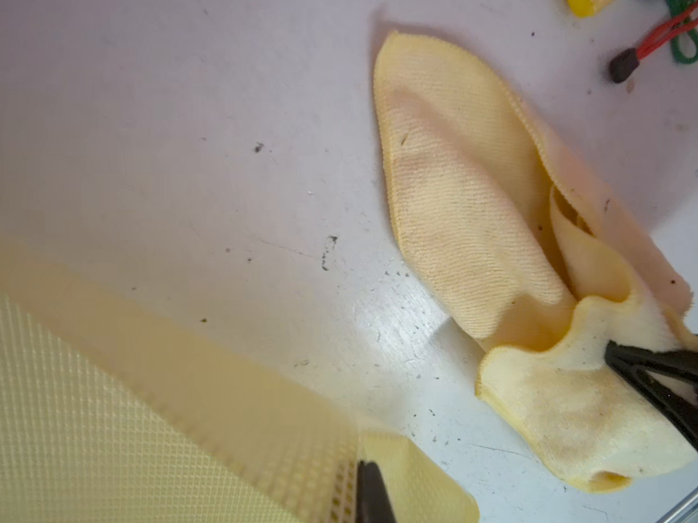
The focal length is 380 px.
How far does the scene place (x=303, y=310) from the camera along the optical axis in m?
0.185

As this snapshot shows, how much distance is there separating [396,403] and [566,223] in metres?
0.125

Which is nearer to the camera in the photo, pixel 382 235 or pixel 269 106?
pixel 269 106

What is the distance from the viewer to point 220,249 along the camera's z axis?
0.168 m

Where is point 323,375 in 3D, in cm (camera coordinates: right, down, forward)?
(-1.3, 5.6, 19.7)

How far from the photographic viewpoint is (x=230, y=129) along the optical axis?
0.158 metres

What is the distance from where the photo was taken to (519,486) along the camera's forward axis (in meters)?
0.257

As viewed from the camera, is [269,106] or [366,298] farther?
[366,298]

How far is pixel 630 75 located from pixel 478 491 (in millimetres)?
248

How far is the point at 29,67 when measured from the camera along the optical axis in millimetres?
138

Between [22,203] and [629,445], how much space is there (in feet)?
0.990

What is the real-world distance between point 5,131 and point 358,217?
0.139 m

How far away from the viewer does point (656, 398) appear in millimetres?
175

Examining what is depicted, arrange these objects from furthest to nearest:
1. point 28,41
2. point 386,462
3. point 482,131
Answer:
point 482,131, point 28,41, point 386,462

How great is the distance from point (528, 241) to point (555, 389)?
0.262 feet

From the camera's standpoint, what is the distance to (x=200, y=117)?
0.154 m

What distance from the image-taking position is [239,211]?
0.546ft

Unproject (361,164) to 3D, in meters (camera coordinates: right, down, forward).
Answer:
(0.006, -0.042, 0.174)

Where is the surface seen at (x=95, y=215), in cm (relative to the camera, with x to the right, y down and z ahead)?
(-10.2, -1.7, 15.3)

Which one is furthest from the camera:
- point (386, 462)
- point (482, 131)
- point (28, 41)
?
point (482, 131)

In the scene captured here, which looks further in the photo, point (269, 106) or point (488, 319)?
point (488, 319)

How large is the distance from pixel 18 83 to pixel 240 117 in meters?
0.077

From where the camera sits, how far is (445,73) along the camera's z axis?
0.170 metres
